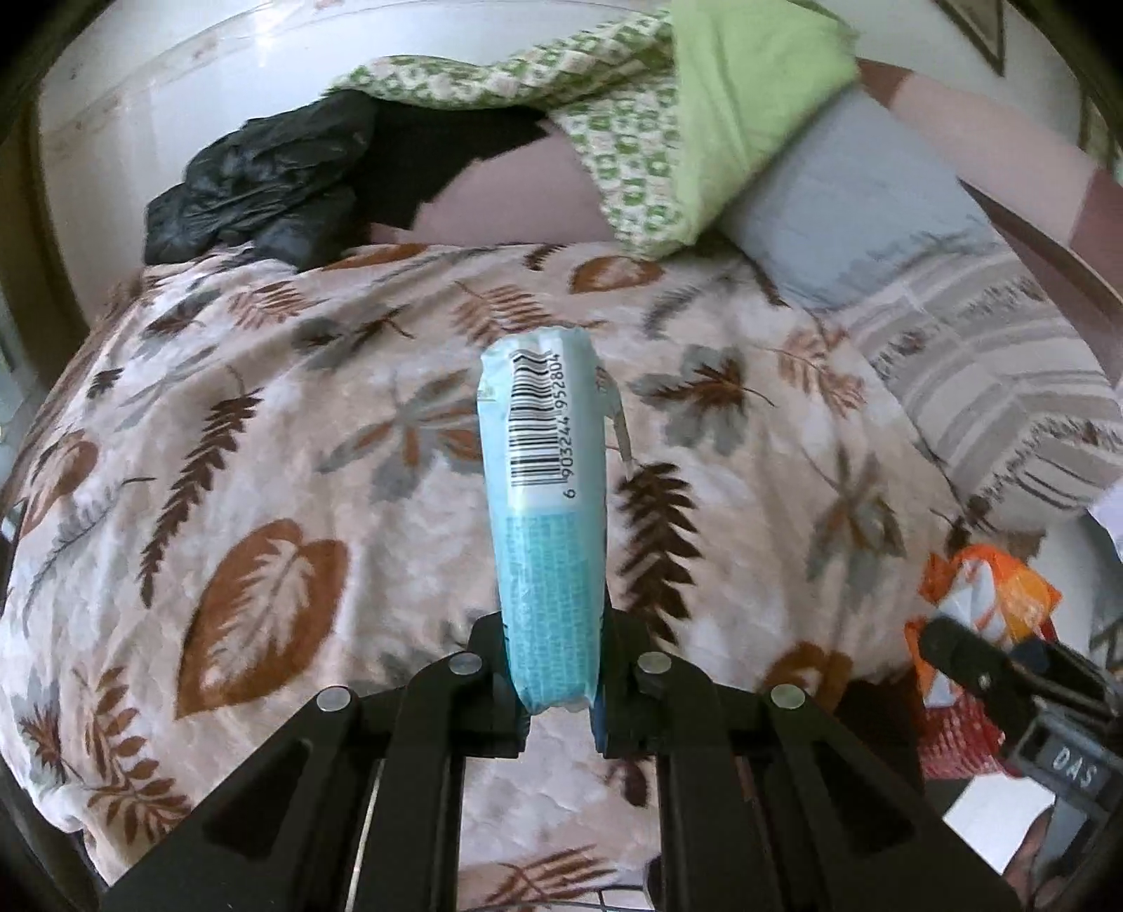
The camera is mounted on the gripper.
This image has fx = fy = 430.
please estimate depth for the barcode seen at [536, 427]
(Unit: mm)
Roughly 74 millimetres
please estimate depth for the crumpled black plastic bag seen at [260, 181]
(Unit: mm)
Roughly 419 millimetres
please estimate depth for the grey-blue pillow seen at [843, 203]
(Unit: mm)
Roughly 425 millimetres
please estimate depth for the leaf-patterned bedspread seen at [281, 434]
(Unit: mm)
Roughly 300 millimetres
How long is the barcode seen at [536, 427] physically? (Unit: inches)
Roughly 1.1 inches
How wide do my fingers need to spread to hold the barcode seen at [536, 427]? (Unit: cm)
Roughly 1.1 centimetres
